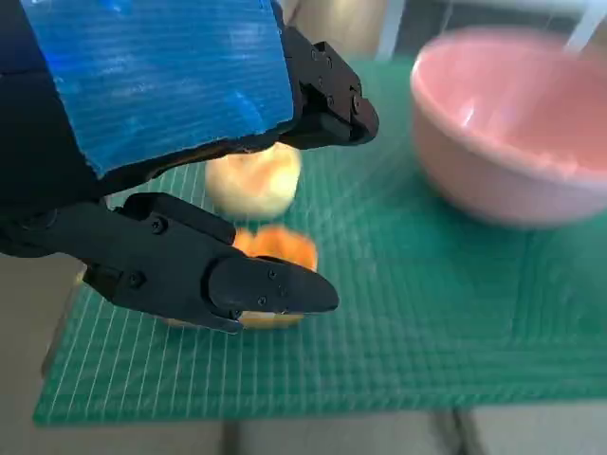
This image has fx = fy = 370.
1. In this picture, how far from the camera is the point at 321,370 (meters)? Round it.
0.23m.
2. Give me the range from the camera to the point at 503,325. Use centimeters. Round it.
26cm.
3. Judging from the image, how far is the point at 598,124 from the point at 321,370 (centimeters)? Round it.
31cm.
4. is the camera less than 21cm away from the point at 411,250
No.
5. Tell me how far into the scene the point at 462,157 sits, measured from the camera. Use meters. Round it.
0.25m.
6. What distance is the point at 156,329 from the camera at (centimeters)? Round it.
24cm.
